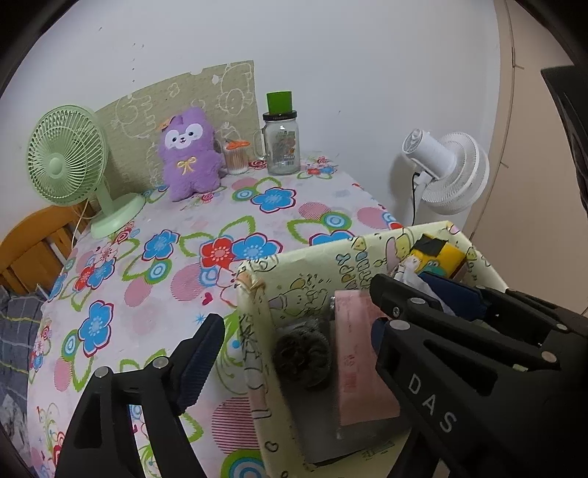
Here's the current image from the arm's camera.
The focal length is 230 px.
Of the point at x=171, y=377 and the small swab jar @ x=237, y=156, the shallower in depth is the point at x=171, y=377.
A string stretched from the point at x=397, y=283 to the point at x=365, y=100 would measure 647 mm.
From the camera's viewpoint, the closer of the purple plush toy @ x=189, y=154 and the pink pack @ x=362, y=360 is the pink pack.
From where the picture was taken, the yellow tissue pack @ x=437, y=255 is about 149 mm away.
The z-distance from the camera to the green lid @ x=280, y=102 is 378 mm.
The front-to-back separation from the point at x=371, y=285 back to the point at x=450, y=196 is 387 mm.
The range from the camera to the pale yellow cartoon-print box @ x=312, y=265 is 161 mm.
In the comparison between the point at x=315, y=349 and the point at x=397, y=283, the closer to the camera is the point at x=397, y=283.
